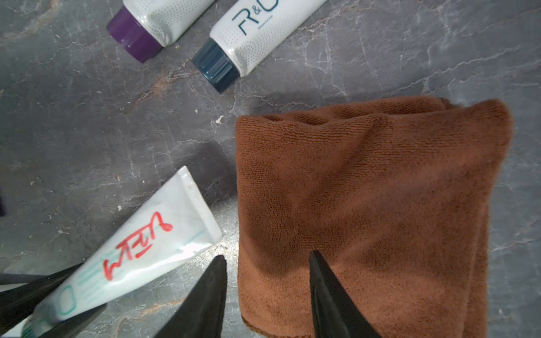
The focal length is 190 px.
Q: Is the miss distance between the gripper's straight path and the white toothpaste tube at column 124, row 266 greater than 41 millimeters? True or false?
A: True.
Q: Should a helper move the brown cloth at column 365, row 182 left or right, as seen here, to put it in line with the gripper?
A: Left.
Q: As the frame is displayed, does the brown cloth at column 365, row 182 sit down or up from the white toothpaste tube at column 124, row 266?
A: Up.
